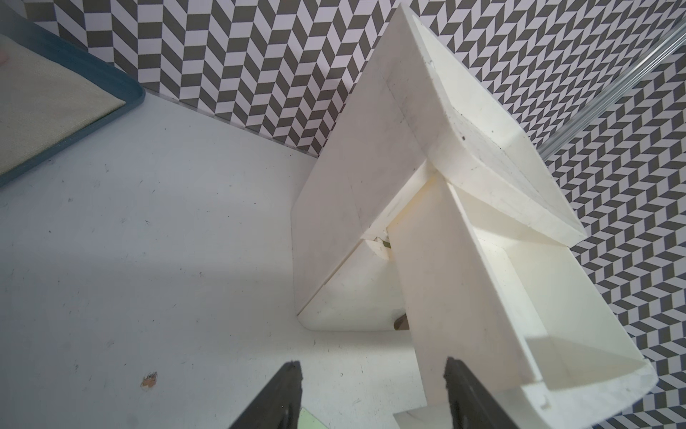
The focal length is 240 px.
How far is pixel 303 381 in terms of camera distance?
10.11 inches

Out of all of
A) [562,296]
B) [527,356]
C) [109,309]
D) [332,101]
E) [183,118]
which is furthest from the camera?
[332,101]

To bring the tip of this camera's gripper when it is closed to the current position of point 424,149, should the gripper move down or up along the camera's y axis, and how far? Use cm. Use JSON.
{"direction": "up", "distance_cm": 9.7}

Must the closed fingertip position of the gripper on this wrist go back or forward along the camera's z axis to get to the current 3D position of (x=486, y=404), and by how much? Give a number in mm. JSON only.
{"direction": "back", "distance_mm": 29}

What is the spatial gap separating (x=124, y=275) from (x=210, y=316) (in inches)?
3.29

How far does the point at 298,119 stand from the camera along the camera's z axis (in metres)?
0.493

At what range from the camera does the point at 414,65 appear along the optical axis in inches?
7.17

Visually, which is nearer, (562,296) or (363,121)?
(363,121)

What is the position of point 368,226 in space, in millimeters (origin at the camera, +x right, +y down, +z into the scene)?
(9, 1, 202)

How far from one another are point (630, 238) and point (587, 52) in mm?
436

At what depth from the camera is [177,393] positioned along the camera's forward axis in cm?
19.9

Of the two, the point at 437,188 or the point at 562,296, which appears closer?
the point at 437,188

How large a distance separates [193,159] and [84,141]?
10.4 centimetres

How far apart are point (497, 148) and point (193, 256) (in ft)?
1.407

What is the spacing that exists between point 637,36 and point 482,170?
0.826 m

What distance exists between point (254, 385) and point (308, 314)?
0.080 m

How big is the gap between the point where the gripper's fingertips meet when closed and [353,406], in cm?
22.6

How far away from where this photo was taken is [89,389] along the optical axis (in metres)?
0.176

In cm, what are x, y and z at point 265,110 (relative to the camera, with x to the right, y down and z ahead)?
(-17.9, -20.7, 46.0)

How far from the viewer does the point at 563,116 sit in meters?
0.710

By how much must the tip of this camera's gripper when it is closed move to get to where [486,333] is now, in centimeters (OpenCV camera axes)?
(6.5, 0.2, 2.9)

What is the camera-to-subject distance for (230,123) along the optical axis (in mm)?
456

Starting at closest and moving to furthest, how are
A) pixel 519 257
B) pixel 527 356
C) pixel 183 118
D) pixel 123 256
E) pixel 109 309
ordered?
pixel 527 356 < pixel 109 309 < pixel 123 256 < pixel 519 257 < pixel 183 118

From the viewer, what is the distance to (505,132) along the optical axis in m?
0.367

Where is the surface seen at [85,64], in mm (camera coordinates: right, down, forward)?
(-370, -203, 325)

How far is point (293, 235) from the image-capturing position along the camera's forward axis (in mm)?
355

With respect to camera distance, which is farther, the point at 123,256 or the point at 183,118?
the point at 183,118
